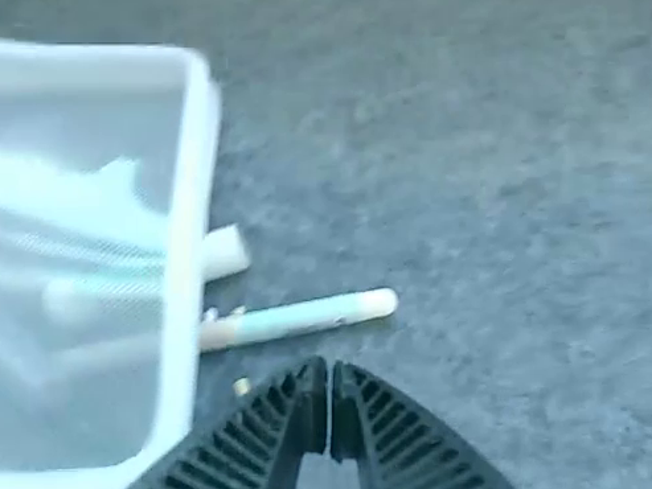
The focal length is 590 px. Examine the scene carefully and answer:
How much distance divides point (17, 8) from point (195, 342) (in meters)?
0.238

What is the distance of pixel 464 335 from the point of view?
0.237 meters

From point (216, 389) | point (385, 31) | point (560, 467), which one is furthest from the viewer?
point (385, 31)

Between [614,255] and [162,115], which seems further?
[162,115]

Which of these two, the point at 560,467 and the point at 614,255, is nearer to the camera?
the point at 560,467

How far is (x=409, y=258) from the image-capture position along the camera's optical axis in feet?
0.834

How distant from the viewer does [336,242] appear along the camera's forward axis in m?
0.262

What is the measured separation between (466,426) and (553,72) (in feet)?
0.582

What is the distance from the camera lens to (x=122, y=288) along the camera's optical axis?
261 mm

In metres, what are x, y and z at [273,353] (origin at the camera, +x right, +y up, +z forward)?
(-0.022, -0.045, 0.245)

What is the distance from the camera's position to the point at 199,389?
0.243 metres

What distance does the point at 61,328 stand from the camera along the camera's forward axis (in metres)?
0.257

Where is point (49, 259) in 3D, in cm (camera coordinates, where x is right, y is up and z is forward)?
(-11.9, -0.7, 26.9)

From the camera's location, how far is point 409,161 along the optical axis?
276mm

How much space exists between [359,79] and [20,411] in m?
0.210

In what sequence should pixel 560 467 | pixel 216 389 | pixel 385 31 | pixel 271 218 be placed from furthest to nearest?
1. pixel 385 31
2. pixel 271 218
3. pixel 216 389
4. pixel 560 467

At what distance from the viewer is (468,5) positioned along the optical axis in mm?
314

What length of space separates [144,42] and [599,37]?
0.235m

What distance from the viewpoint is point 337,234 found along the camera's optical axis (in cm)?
26.4

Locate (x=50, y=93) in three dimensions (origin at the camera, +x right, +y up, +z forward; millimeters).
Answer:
(-133, 73, 302)

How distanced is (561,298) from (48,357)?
0.212m

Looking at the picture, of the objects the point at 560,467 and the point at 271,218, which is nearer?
the point at 560,467

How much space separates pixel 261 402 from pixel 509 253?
0.543 ft
